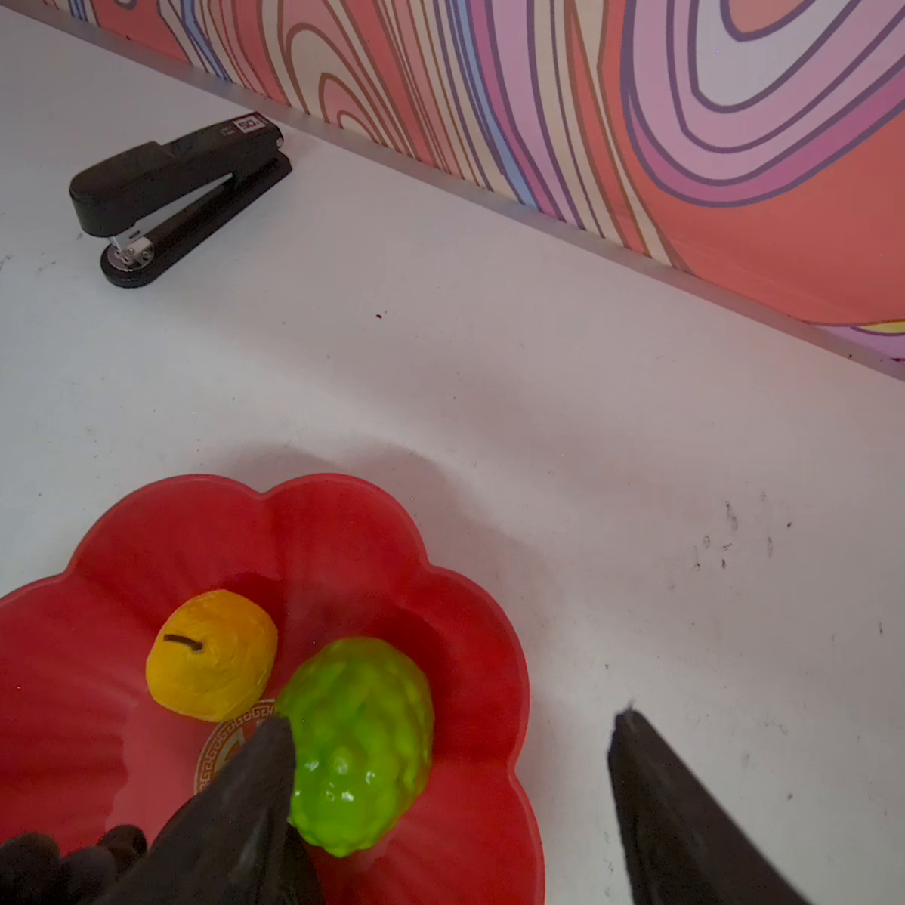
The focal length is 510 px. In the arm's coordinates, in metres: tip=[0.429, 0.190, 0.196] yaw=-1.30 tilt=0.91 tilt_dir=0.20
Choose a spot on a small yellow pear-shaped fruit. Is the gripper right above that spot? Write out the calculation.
Small yellow pear-shaped fruit: at (213, 653)
Spot straight below the gripper: (422, 725)
Gap right in the image ≈ -0.085 m
Gap up in the image ≈ 0.026 m
Image right, in the arm's axes = (cos(yaw), sin(yaw)) = (cos(-1.30), sin(-1.30)) = (0.267, -0.964)
Image up, in the arm's axes = (-sin(yaw), cos(yaw)) = (0.964, 0.267)
Move = gap right × image right + gap up × image up = -0.085 × (0.267, -0.964) + 0.026 × (0.964, 0.267) = (0.002, 0.089) m
Goal = tip + move = (0.429, 0.190) + (0.002, 0.089) = (0.431, 0.279) m
Length of the move = √(0.002² + 0.089²) = 0.089 m
Lined up (within 0.02 m)? 0.089 ≥ 0.02, so no
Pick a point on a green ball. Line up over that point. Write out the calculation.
Green ball: at (354, 700)
Spot straight below the gripper: (422, 725)
Gap right in the image ≈ -0.027 m
Gap up in the image ≈ 0.008 m
Image right, in the arm's axes = (cos(yaw), sin(yaw)) = (cos(-1.30), sin(-1.30)) = (0.267, -0.964)
Image up, in the arm's axes = (-sin(yaw), cos(yaw)) = (0.964, 0.267)
Move = gap right × image right + gap up × image up = -0.027 × (0.267, -0.964) + 0.008 × (0.964, 0.267) = (0.001, 0.028) m
Goal = tip + move = (0.429, 0.190) + (0.001, 0.028) = (0.430, 0.218) m
Length of the move = √(0.001² + 0.028²) = 0.028 m
Lined up to begin with (within 0.02 m)? 0.028 ≥ 0.02, so no
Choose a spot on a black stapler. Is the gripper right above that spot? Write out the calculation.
Black stapler: at (228, 159)
Spot straight below the gripper: (422, 725)
Gap right in the image ≈ -0.138 m
Gap up in the image ≈ 0.327 m
Image right, in the arm's axes = (cos(yaw), sin(yaw)) = (cos(-1.30), sin(-1.30)) = (0.267, -0.964)
Image up, in the arm's axes = (-sin(yaw), cos(yaw)) = (0.964, 0.267)
Move = gap right × image right + gap up × image up = -0.138 × (0.267, -0.964) + 0.327 × (0.964, 0.267) = (0.278, 0.220) m
Goal = tip + move = (0.429, 0.190) + (0.278, 0.220) = (0.707, 0.410) m
Length of the move = √(0.278² + 0.220²) = 0.355 m
Lined up (within 0.02 m)? 0.355 ≥ 0.02, so no
